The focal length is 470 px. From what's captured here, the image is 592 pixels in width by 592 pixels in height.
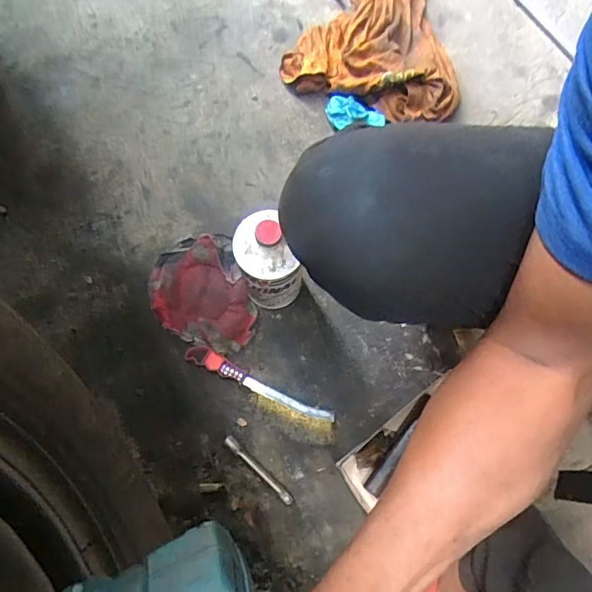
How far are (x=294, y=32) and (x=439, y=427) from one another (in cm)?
77.2

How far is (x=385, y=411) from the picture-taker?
687mm

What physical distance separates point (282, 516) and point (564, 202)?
21.41 inches

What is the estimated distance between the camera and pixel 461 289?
0.321 meters

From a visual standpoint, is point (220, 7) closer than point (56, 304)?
No

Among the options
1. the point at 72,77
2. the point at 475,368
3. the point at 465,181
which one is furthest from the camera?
the point at 72,77

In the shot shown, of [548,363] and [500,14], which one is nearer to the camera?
[548,363]

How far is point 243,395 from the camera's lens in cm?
67.9

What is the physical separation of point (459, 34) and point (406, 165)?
2.388ft

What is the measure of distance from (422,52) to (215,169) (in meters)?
0.404

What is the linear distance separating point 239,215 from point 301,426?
34.3 cm

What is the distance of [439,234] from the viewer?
11.65 inches

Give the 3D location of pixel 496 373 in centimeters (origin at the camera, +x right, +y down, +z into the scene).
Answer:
(13.8, 5.3, 32.7)

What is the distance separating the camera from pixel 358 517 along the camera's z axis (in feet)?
2.137

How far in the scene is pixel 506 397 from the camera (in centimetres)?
31.4

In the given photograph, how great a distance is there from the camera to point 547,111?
0.806 m

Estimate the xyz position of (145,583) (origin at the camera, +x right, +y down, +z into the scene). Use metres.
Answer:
(-0.066, 0.127, 0.208)

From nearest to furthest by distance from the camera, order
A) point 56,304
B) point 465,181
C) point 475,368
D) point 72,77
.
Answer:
point 465,181 < point 475,368 < point 56,304 < point 72,77

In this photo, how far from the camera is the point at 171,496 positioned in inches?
25.67

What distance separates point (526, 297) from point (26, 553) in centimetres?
43.4

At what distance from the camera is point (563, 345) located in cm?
30.8

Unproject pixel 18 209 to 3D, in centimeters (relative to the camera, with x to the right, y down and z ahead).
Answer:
(-42.8, -13.3, 72.9)

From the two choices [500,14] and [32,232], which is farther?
[500,14]
